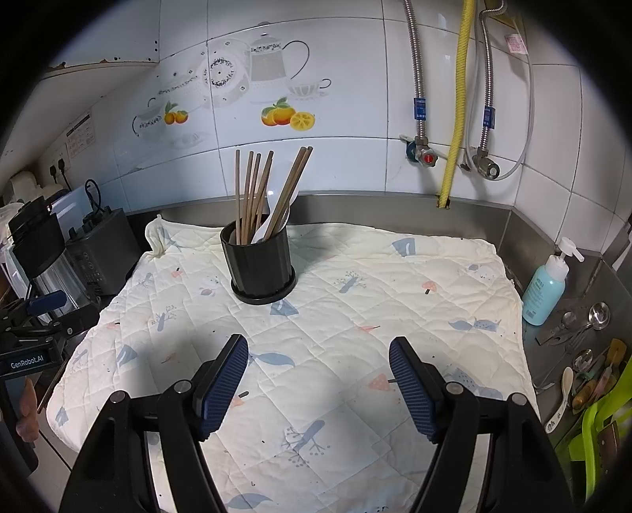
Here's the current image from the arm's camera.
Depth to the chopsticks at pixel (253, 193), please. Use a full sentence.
Seen from the camera, the chopsticks at pixel (253, 193) lie at a depth of 39 centimeters.

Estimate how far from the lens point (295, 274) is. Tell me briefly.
Point (295, 274) is at a depth of 44 centimeters.

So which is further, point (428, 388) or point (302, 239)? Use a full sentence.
Looking at point (428, 388) and point (302, 239), the one further back is point (302, 239).

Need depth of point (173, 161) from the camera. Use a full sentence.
The distance from the camera to point (173, 161) comes out to 43 centimeters.

